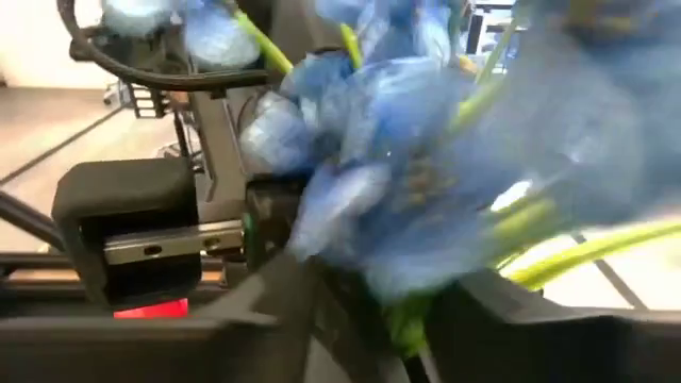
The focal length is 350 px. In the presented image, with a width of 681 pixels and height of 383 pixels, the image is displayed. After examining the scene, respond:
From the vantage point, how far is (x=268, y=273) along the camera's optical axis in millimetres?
74

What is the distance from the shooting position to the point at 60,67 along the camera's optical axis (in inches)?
145.44

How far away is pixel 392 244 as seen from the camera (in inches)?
3.56

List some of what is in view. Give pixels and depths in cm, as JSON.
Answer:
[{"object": "blue blossoms", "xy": [426, 160], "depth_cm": 8.3}, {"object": "stems", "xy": [410, 320], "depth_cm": 9.5}]

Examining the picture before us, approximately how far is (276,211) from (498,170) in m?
0.068

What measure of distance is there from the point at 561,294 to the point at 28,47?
5125mm

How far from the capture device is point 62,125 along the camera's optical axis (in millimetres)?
3193

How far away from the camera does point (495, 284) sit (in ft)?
0.229

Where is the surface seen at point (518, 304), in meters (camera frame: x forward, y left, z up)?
(0.062, -0.033, -0.021)

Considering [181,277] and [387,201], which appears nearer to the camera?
[387,201]

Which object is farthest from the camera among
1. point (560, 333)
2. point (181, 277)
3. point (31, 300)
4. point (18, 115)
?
point (18, 115)

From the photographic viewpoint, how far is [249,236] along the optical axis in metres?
0.129

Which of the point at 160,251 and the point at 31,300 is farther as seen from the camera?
the point at 31,300

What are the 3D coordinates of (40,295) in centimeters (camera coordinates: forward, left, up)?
(48.7, 42.5, -15.3)

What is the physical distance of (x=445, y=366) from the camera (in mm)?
82

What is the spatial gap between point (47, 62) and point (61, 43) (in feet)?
0.996

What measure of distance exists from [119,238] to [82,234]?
1.1 centimetres

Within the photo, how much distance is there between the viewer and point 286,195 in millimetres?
113
